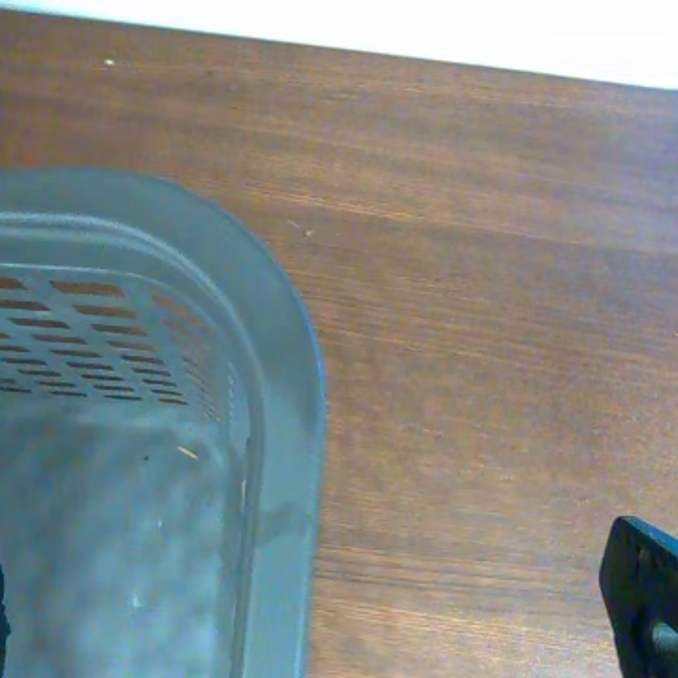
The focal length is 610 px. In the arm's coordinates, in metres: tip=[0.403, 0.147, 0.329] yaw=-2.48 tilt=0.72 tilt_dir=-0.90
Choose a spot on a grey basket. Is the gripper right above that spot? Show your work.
Grey basket: pixel (16, 355)
Going straight down, the gripper lands at: (302, 537)
Error right in the picture ≈ -0.152 m
Error up in the picture ≈ 0.082 m
Picture right, in the arm's axes = (cos(yaw), sin(yaw)) = (cos(-2.48), sin(-2.48)) = (-0.789, -0.614)
Picture up, in the arm's axes = (-sin(yaw), cos(yaw)) = (0.614, -0.789)
Move = error right × picture right + error up × picture up = -0.152 × (-0.789, -0.614) + 0.082 × (0.614, -0.789) = (0.170, 0.029) m
Target = tip + move = (0.403, 0.147) + (0.170, 0.029) = (0.573, 0.176) m
Length of the move = √(0.170² + 0.029²) = 0.172 m
Lined up (within 0.02 m)? 0.172 ≥ 0.02, so no
